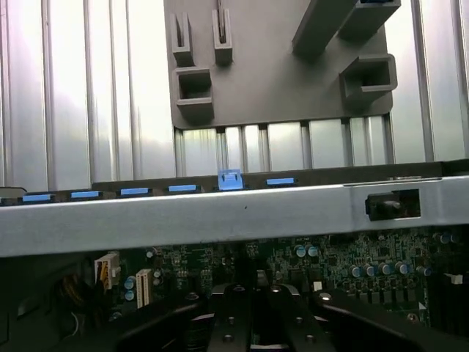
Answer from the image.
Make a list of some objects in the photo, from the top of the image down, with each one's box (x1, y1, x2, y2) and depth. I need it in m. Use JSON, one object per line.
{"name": "gray plastic tool holder", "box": [164, 0, 400, 129], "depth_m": 0.273}
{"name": "green circuit board", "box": [113, 228, 462, 325], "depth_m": 0.248}

